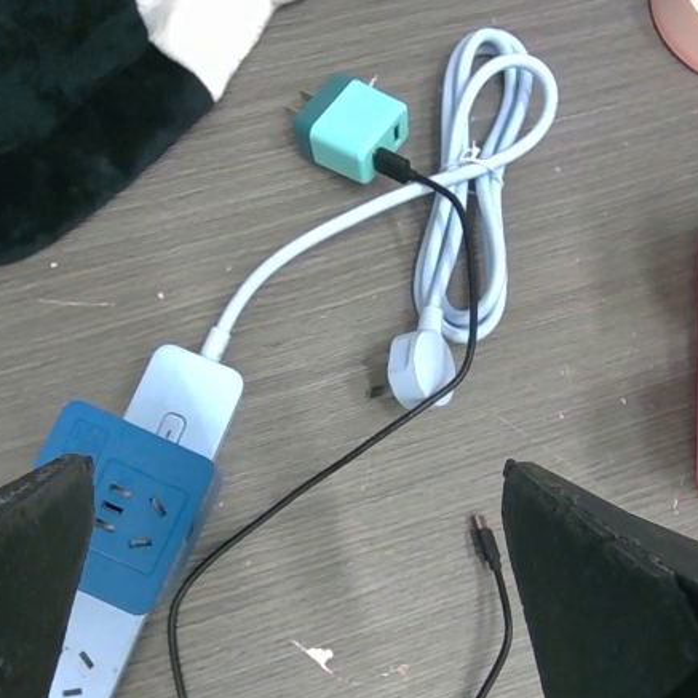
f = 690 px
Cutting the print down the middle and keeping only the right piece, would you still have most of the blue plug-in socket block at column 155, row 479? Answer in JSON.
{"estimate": "no"}
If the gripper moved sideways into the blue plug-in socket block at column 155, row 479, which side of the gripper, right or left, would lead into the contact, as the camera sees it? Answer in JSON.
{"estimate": "left"}
